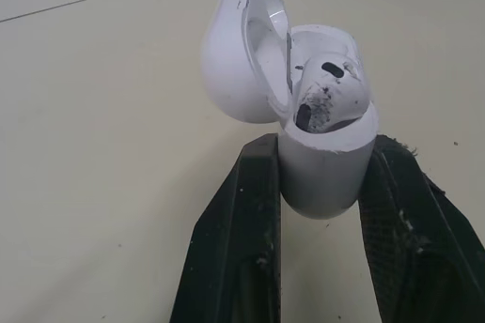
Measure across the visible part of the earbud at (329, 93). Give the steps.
True size ~ 1.4 cm
Edges: (299, 90), (369, 97)
Apparent size = sqrt((369 - 299)**2 + (97 - 90)**2) = 70 px
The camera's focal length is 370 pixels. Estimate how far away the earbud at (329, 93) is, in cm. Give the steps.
Depth = focal length * true size / apparent size = 370 * 1.4 / 70 = 7.4 cm
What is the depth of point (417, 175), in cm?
7.1
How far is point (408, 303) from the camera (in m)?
0.064
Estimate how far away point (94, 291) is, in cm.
10.5
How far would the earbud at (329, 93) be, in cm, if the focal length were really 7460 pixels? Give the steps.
Depth = focal length * true size / apparent size = 7460 * 1.4 / 70 = 149.2 cm
